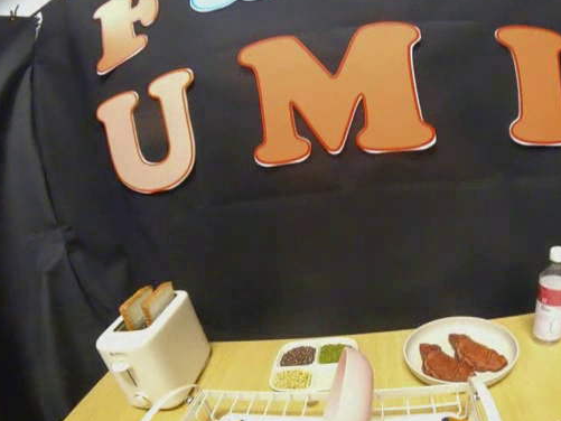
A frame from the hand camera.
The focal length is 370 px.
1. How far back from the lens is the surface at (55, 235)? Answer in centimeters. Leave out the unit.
85.7
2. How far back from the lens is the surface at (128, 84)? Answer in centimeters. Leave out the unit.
78.7
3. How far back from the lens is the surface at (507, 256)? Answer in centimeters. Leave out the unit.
64.2
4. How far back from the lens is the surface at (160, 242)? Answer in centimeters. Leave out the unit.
85.2
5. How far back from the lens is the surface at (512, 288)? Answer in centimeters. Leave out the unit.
64.9
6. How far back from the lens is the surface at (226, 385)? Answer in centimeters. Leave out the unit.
55.8
